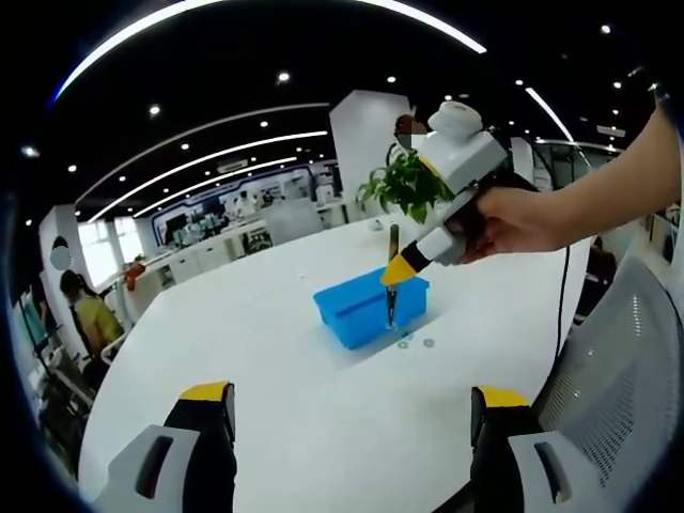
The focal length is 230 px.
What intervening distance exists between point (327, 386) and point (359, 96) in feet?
11.582

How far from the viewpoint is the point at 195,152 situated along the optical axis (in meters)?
3.136

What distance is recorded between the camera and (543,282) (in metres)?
0.361

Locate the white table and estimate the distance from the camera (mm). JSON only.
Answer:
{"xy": [268, 354], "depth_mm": 342}

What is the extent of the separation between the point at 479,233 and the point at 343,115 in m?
3.735

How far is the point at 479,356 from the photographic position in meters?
0.255

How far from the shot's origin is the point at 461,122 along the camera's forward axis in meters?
0.141

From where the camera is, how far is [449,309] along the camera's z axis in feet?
1.210

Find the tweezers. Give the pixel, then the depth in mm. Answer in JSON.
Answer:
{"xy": [392, 300], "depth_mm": 260}

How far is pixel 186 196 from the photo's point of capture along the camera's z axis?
395.7cm

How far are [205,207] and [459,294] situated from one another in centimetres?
554.4

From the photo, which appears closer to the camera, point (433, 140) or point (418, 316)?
point (433, 140)

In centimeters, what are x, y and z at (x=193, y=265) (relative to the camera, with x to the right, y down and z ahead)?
(-190.0, -12.9, 216.1)

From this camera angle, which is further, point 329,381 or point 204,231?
point 204,231

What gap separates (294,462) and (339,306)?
0.286 metres

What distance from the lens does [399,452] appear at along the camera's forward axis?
0.545 ft

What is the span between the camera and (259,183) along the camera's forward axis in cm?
453.1

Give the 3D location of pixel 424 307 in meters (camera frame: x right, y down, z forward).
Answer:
(0.120, 0.053, 0.373)

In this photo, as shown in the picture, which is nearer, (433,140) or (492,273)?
(433,140)
